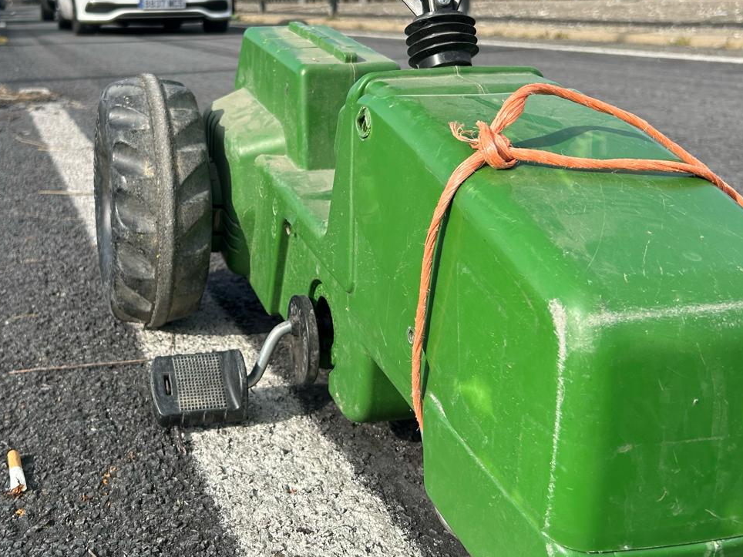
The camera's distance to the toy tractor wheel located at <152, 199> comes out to 1.2 m.
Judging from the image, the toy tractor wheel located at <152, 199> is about 0.2 m long.
